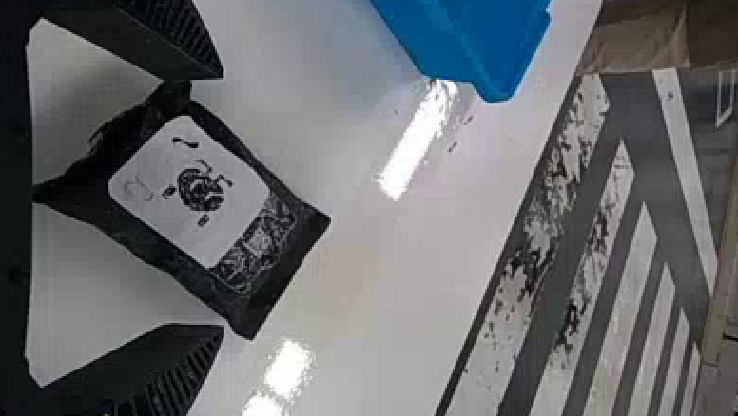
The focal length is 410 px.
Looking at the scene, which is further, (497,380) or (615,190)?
(615,190)

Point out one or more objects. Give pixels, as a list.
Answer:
- table (377, 287)

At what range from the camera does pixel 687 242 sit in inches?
170.52

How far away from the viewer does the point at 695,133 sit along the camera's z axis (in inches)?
171.07

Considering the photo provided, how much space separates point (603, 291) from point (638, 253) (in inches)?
28.36

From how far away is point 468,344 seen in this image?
1.74 meters

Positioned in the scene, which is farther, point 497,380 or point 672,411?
point 672,411

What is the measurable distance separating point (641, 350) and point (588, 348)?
1221 millimetres

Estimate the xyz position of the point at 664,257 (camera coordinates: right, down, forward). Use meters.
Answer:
(2.741, 0.458, 3.754)

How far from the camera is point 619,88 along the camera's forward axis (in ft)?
9.01

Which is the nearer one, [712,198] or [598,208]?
[598,208]

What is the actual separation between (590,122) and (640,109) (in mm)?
982

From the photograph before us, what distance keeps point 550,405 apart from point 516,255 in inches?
39.76

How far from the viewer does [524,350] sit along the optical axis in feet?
6.79

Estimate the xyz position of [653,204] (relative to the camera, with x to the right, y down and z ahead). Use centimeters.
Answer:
(240.7, -3.3, 342.3)

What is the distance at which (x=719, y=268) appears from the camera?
549.8cm

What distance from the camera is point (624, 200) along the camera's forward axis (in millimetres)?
2942

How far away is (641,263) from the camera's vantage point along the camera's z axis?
329.7cm
